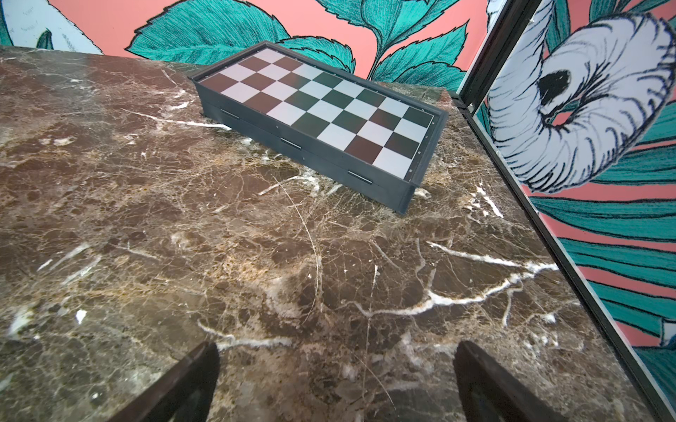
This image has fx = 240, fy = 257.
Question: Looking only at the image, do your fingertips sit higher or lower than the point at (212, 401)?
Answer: In the image, the fingertips appear higher than the point at (212, 401).

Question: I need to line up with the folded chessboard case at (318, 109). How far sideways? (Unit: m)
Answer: Looks like 0.019 m left.

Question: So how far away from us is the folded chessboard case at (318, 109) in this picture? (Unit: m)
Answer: 0.240 m, roughly.

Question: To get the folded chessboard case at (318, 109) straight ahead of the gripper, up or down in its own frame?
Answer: Move the gripper up.

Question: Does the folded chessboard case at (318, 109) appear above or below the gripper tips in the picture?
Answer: In the picture, the folded chessboard case at (318, 109) is above the gripper tips.

